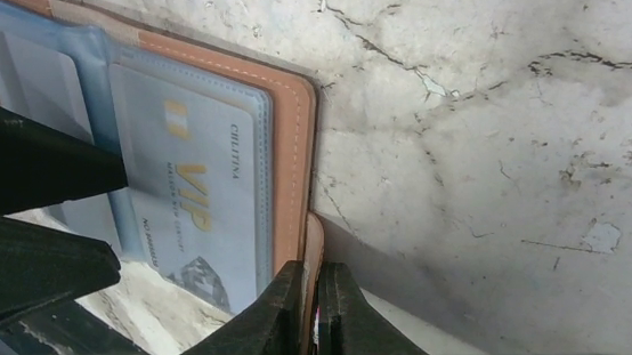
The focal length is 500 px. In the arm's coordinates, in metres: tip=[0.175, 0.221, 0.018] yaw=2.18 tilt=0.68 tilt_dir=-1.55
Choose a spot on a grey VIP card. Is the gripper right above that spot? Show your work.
Grey VIP card: at (183, 131)
Spot straight below the gripper: (328, 258)
Error right in the image: about -0.044 m
Error up in the image: about 0.037 m
Image right, in the arm's axes = (cos(yaw), sin(yaw)) = (cos(2.18), sin(2.18)) = (-0.572, 0.820)
Image up, in the arm's axes = (-sin(yaw), cos(yaw)) = (-0.820, -0.572)
Move = error right * image right + error up * image up = -0.044 * (-0.572, 0.820) + 0.037 * (-0.820, -0.572) = (-0.005, -0.057) m
Target = tip + move = (0.175, 0.221) + (-0.005, -0.057) = (0.170, 0.164) m
Distance to move = sqrt((-0.005)^2 + (-0.057)^2) = 0.057 m
Lined up (within 0.02 m)? 0.057 >= 0.02, so no
